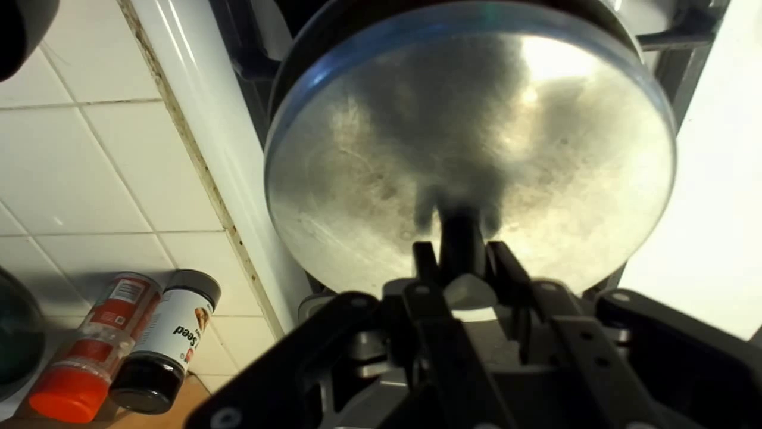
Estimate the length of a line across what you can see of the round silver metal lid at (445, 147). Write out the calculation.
Physical size ≈ 13.9 cm
Edges: (265, 147), (675, 147)
Apparent size = 675 - 265 = 410 px
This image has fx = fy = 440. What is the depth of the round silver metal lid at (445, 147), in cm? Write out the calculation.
Depth = focal length * physical size / apparent size = 440 * 13.9 / 410 = 14.9 cm
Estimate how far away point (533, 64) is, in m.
0.126
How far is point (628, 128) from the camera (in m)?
0.138
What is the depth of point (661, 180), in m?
0.150
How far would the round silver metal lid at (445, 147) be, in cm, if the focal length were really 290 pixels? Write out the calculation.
Depth = focal length * physical size / apparent size = 290 * 13.9 / 410 = 9.8 cm
